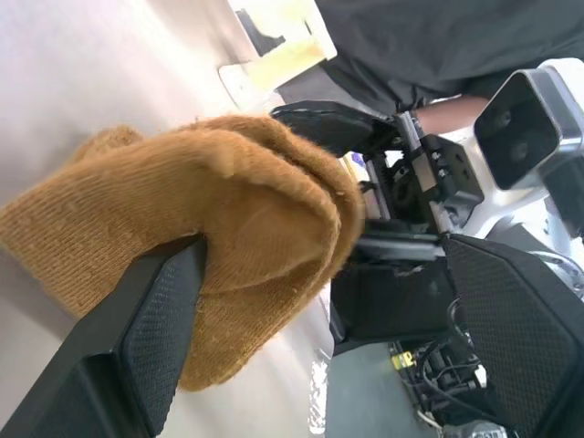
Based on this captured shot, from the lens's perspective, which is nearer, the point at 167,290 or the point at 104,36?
the point at 167,290

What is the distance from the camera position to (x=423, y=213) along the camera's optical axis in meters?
0.172

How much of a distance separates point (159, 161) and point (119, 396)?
5.0 cm

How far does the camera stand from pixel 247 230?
10.5cm

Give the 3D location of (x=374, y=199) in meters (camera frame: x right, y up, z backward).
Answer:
(0.044, 0.010, -0.192)

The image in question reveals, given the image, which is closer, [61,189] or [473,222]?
[61,189]

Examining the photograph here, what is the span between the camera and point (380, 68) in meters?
0.728

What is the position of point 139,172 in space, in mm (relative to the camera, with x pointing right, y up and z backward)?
(-37, 11, -87)

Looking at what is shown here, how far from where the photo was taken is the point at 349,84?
766 mm

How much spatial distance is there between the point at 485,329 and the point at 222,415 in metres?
0.100

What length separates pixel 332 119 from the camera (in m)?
0.169

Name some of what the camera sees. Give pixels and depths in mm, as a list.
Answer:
- mustard sock [210, 228]: 105 mm

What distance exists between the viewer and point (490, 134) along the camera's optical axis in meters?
0.170

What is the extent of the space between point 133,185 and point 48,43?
0.316 ft

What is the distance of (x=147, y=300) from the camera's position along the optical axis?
6.6 centimetres

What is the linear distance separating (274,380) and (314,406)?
46mm

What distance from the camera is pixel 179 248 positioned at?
0.278 feet
